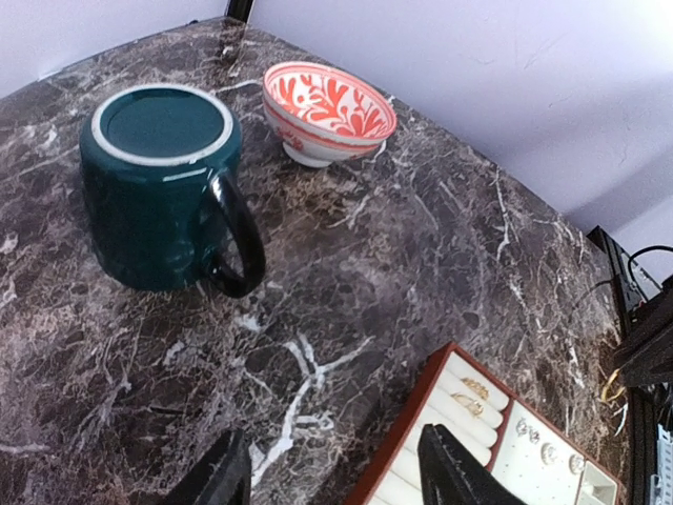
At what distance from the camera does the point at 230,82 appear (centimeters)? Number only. 34.5
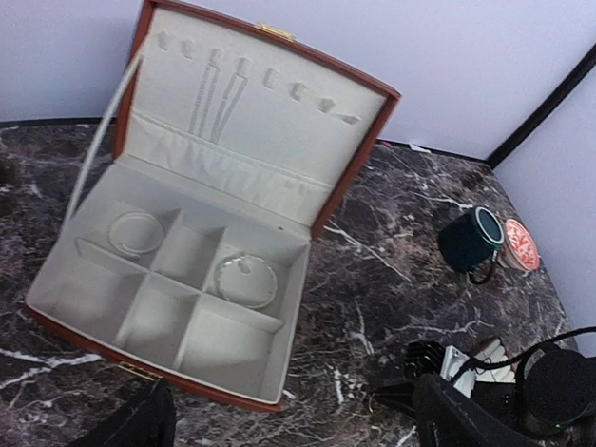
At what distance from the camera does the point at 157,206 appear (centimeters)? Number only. 32.9
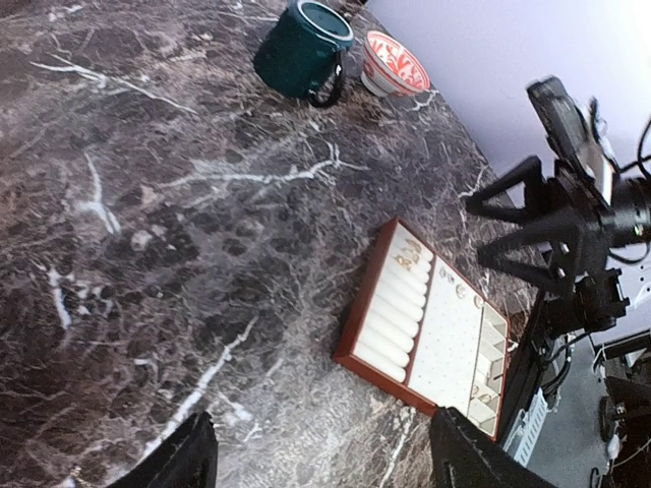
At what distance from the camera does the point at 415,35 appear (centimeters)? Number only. 66.3
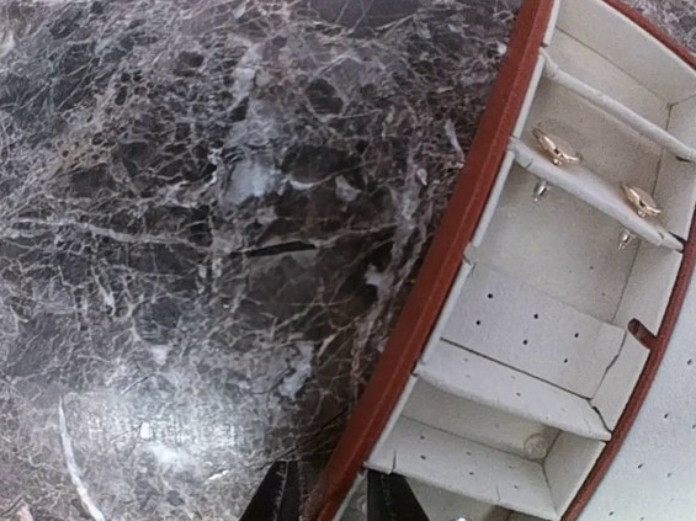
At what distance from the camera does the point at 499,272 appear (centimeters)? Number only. 10.2
